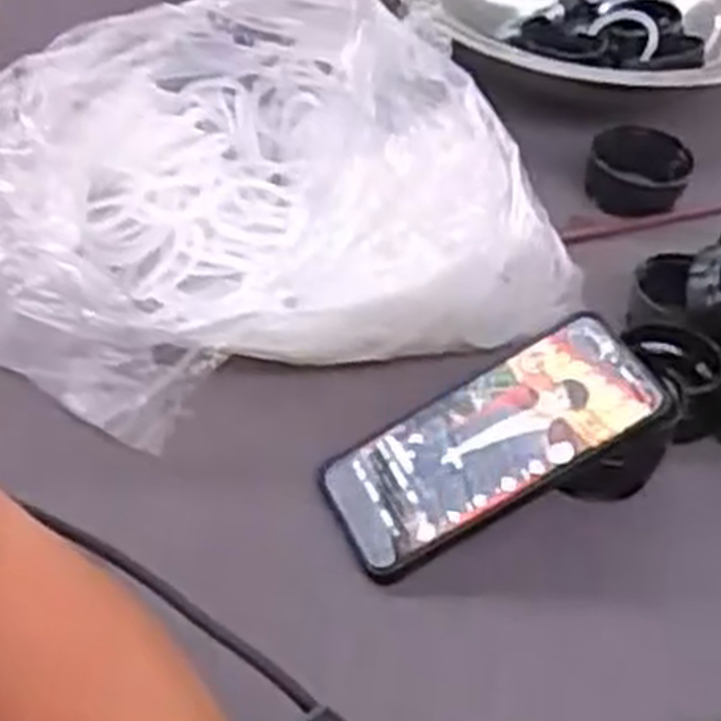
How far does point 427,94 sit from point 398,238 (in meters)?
0.079

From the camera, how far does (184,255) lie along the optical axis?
25.22 inches

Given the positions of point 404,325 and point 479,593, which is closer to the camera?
point 479,593

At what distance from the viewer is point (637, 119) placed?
0.845 m

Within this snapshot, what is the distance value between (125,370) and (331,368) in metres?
0.108

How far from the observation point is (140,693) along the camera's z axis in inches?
13.08

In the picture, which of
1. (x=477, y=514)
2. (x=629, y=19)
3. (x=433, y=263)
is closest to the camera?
(x=477, y=514)

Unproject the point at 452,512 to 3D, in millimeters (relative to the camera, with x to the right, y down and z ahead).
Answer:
(41, 69, 532)

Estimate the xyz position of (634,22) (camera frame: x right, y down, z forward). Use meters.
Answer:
(0.216, -0.267, 0.949)

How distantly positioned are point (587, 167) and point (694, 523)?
30.6 centimetres

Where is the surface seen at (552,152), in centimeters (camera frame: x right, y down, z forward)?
(13.3, -14.4, 82.6)

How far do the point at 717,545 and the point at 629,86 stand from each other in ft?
1.227

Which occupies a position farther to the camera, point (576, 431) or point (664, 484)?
point (664, 484)

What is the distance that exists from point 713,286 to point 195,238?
289mm

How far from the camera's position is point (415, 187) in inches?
22.72

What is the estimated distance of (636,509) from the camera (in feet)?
1.934

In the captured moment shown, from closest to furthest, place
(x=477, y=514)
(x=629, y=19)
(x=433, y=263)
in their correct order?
(x=477, y=514) → (x=433, y=263) → (x=629, y=19)

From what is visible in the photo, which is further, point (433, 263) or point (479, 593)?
point (433, 263)

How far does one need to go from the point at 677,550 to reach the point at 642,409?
0.085 meters

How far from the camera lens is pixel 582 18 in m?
1.031

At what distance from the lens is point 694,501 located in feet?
1.970

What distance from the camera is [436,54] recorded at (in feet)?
2.036

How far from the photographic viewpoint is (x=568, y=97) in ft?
2.767
